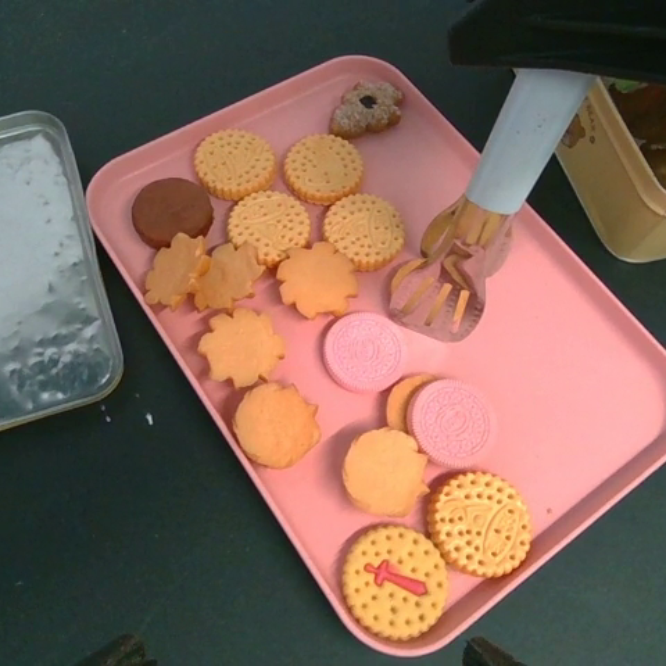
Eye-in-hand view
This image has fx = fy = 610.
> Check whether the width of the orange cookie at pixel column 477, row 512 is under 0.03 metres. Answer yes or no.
no
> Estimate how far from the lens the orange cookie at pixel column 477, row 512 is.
around 0.280 metres
